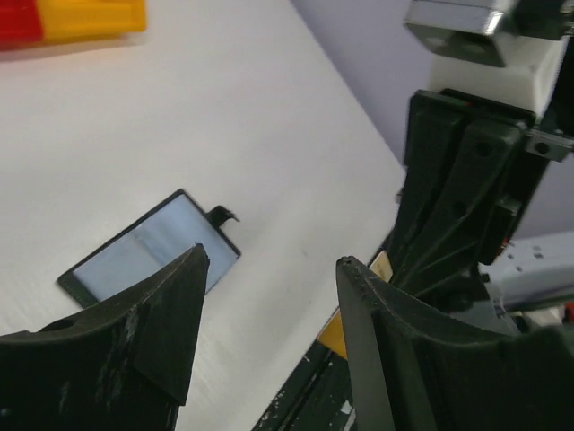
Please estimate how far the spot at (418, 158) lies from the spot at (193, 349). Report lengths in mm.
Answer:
Roughly 146 mm in a straight line.
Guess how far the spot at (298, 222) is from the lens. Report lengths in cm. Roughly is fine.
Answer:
The depth is 49 cm.
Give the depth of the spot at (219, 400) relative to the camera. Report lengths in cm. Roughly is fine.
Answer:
Estimated at 34 cm.
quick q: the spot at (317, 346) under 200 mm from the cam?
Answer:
No.
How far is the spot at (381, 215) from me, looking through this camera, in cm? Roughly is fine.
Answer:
Close to 63 cm.
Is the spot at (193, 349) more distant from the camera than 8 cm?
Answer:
Yes.
